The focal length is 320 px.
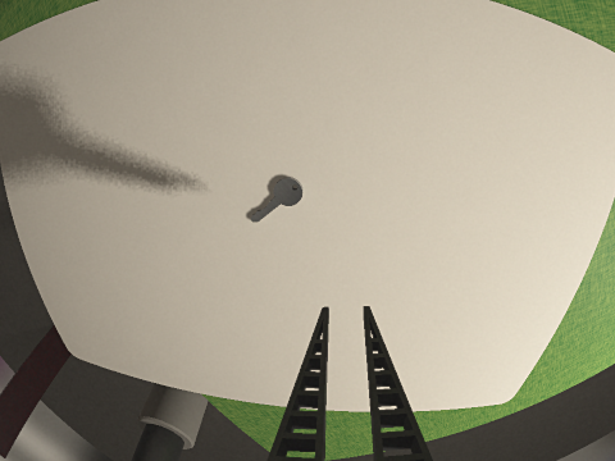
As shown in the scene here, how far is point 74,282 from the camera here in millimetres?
278

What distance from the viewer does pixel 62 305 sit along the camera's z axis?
29.9 cm

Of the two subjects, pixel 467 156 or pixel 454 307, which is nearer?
pixel 467 156

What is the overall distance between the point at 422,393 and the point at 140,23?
413 millimetres

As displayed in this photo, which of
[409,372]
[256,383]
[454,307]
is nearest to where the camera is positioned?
[454,307]

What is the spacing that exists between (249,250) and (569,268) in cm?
27.2

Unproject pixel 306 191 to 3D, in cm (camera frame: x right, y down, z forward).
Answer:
(-0.1, -2.6, 21.0)

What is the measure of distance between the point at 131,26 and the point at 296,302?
0.798 feet

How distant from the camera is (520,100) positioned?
0.16 m

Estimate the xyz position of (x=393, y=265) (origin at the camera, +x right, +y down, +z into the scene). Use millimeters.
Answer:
(63, 26, 228)

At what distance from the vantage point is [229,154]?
0.20 metres

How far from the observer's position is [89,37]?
0.17m

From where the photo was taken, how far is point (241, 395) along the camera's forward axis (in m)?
0.32

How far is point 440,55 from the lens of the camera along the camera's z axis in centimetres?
16.1

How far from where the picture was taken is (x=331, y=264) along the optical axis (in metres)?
0.23

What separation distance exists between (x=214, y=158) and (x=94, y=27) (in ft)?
0.48

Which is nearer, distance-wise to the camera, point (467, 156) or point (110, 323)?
point (467, 156)
